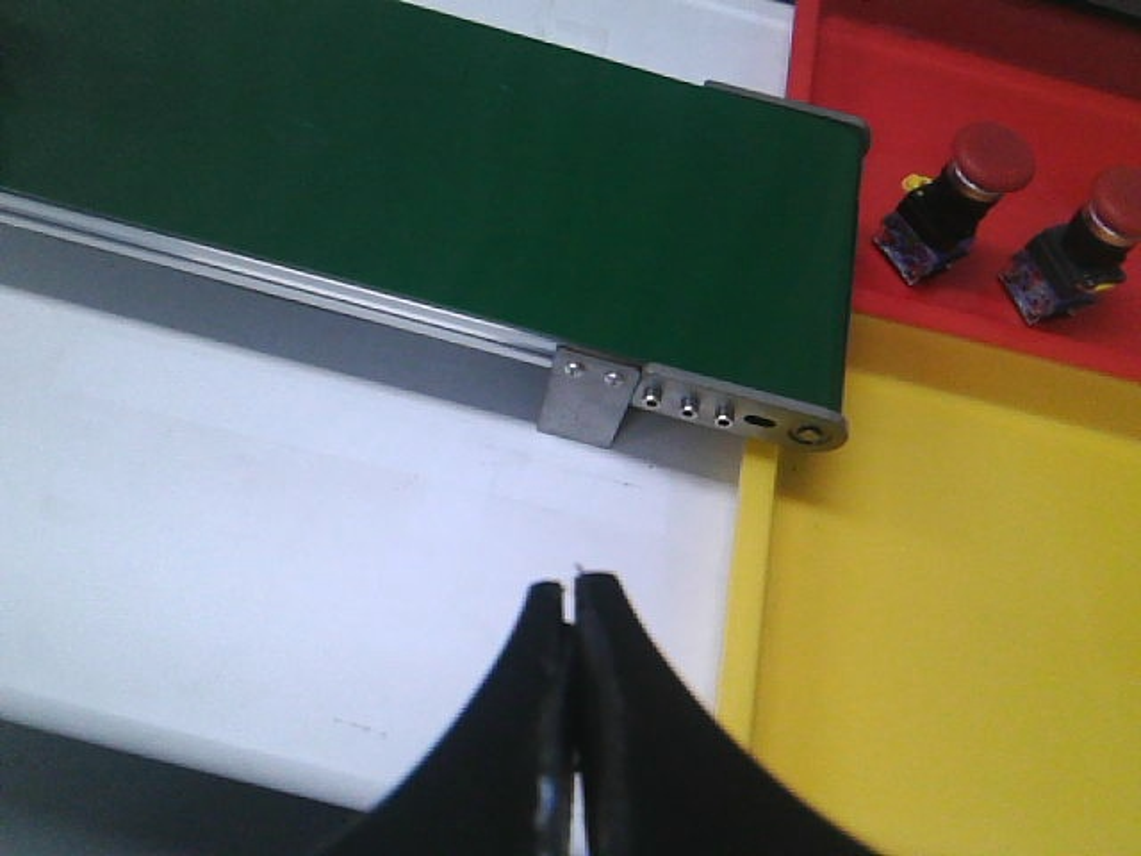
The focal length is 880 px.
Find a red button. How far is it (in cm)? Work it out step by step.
Position in the image: (992, 156)
Edge pixels: (963, 127), (1022, 186)
Apparent span = sqrt((1022 - 963)^2 + (186 - 127)^2) = 83 px
True span: about 3.7 cm
Distance = focal length * true span / apparent span = 880 * 3.7 / 83 = 39.2 cm
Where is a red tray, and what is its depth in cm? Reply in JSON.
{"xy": [1047, 70], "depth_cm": 53.6}
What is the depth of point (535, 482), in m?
0.372
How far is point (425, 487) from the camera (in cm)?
36.4
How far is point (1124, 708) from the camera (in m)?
0.359
